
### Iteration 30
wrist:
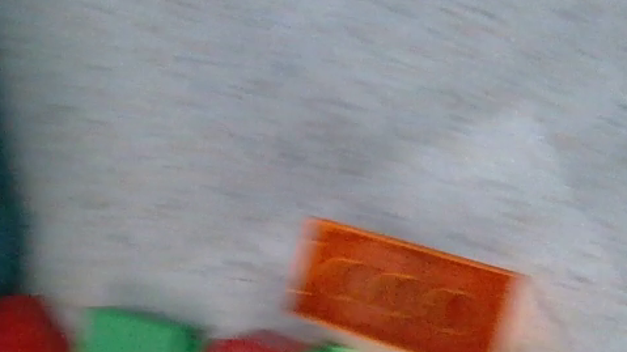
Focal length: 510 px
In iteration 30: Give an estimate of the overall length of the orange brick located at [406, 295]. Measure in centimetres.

~6.4 cm

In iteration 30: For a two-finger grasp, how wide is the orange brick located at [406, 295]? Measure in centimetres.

~3.1 cm


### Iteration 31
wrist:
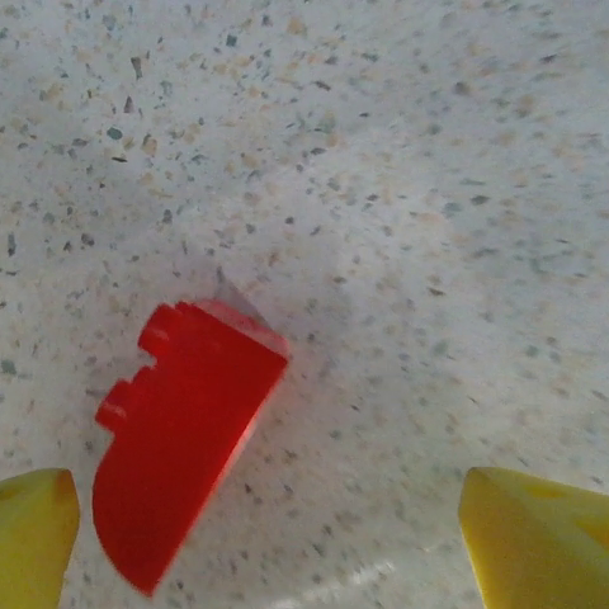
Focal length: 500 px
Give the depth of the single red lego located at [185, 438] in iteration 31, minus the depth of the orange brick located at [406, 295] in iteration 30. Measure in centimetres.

-7.2 cm

